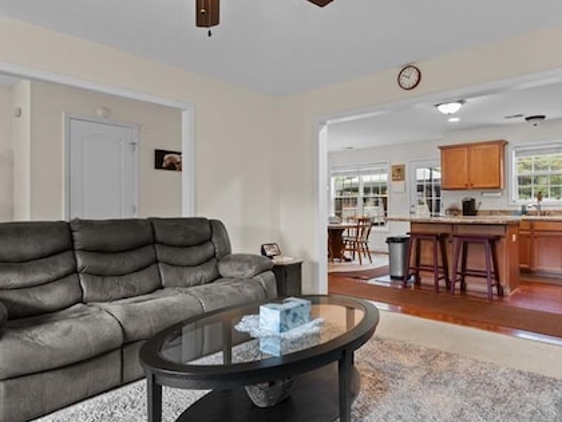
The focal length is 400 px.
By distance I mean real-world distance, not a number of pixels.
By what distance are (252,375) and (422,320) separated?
2778 mm

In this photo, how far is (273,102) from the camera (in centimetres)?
514

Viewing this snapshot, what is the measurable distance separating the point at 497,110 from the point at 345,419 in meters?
5.49

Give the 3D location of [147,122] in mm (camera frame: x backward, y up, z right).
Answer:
(-5453, 1205, -1804)

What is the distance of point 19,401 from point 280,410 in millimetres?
1296

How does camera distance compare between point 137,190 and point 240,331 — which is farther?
point 137,190

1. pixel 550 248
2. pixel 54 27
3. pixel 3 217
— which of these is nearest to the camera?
pixel 54 27

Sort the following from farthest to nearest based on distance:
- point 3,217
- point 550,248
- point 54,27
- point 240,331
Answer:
point 550,248 > point 3,217 > point 54,27 > point 240,331

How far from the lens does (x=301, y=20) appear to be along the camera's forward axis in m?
3.03

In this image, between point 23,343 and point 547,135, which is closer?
point 23,343

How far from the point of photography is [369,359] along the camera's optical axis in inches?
108

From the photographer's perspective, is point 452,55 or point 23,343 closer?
point 23,343

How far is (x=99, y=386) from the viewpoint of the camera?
228 cm

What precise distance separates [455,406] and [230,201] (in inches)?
124

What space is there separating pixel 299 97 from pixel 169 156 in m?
2.06

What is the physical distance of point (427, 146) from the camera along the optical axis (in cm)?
820

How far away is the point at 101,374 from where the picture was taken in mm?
2282

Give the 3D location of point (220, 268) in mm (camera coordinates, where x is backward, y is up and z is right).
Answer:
(-3556, -509, -536)

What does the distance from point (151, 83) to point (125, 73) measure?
0.89 feet

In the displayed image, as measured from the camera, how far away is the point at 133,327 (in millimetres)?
2389

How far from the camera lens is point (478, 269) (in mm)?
4892

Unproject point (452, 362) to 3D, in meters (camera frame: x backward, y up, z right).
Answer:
(-2.70, -1.03, 1.18)

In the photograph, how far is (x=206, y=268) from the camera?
3.49 metres
